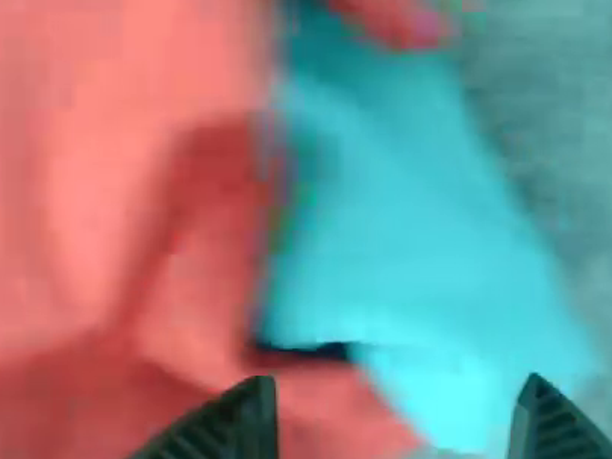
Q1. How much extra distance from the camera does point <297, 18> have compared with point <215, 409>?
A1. 2.5 inches.

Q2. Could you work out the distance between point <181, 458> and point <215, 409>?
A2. 0.6 inches.

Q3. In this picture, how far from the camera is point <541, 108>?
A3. 7.3 inches.

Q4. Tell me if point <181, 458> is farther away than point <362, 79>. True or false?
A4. False.

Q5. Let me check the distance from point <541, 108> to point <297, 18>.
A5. 2.7 inches.

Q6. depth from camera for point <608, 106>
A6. 7.3 inches.

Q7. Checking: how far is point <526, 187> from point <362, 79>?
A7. 2.2 inches.

